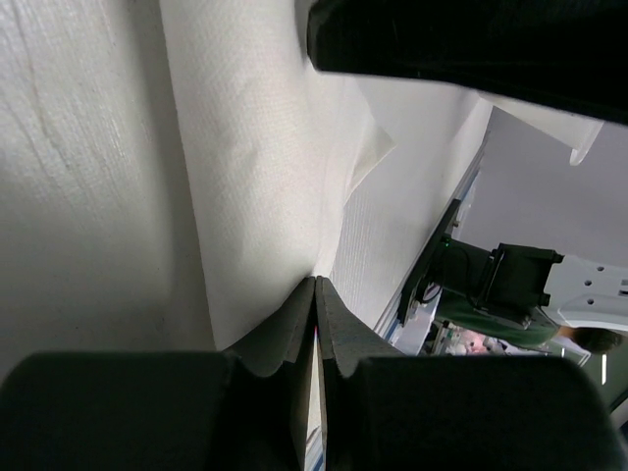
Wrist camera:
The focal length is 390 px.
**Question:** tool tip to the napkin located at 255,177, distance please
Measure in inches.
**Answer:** 2.1 in

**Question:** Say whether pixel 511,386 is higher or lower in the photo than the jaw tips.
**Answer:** lower

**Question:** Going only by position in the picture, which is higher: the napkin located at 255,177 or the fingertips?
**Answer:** the napkin located at 255,177

